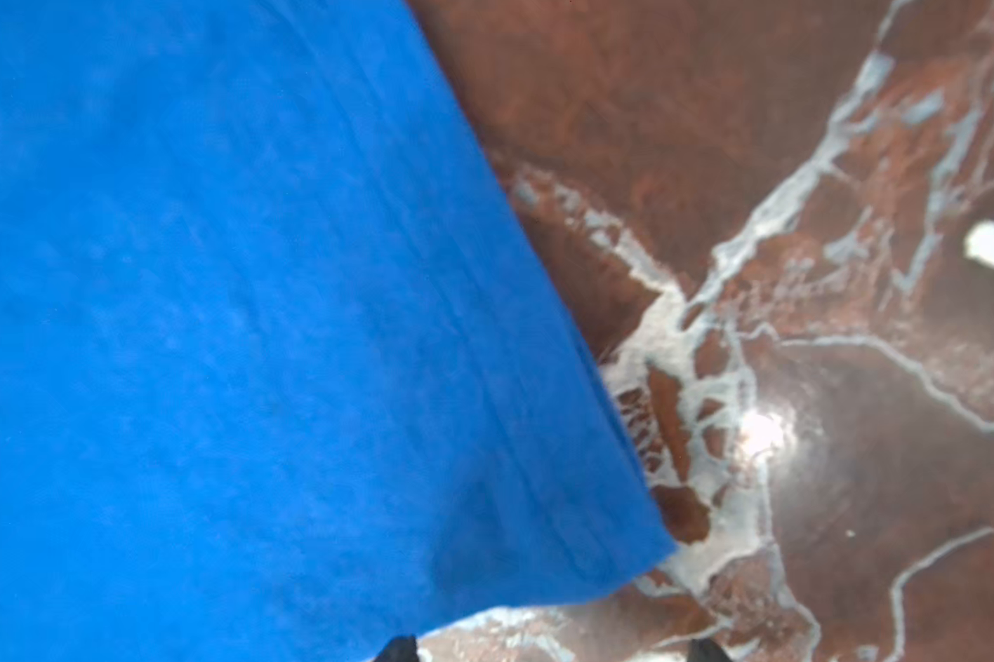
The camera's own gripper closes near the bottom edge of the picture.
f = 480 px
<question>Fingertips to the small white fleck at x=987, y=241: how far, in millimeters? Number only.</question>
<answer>103</answer>
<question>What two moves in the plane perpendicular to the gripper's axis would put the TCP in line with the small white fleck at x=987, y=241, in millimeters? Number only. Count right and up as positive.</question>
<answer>[71, 73]</answer>
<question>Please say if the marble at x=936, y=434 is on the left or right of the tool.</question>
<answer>right</answer>
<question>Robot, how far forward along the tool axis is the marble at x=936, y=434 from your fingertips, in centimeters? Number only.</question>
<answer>1.0</answer>
